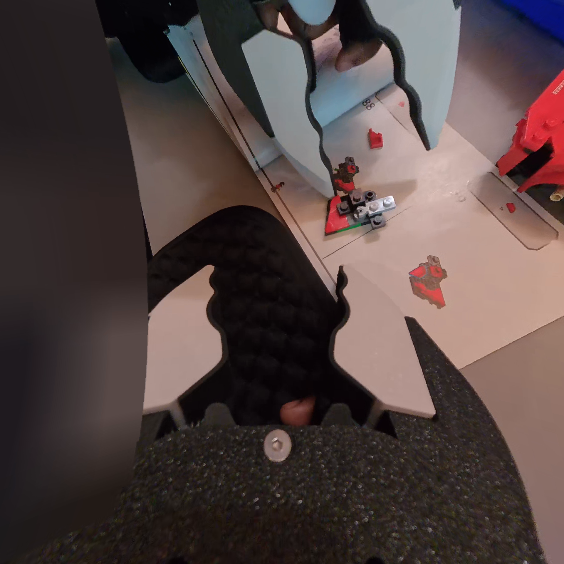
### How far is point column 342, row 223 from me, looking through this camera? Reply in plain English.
The z-distance from the camera to point column 342, row 223 is 15.8 cm.

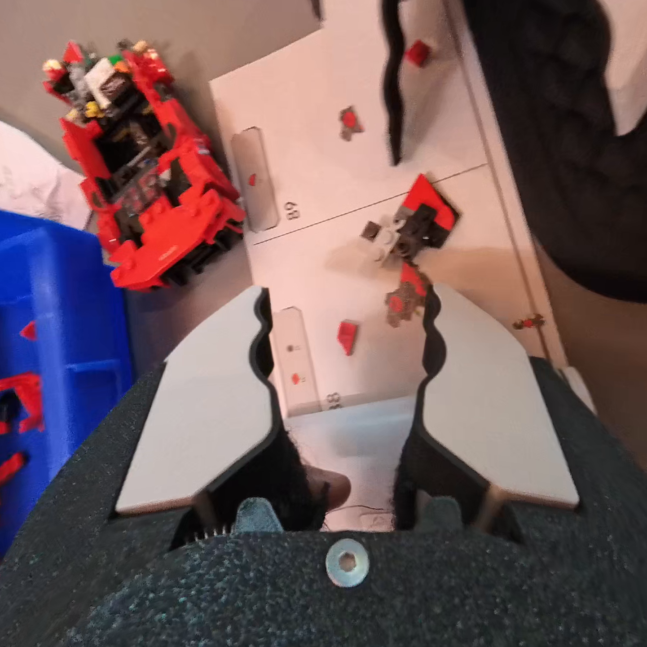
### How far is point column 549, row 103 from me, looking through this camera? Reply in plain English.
The z-distance from the camera to point column 549, row 103 is 12.3 cm.

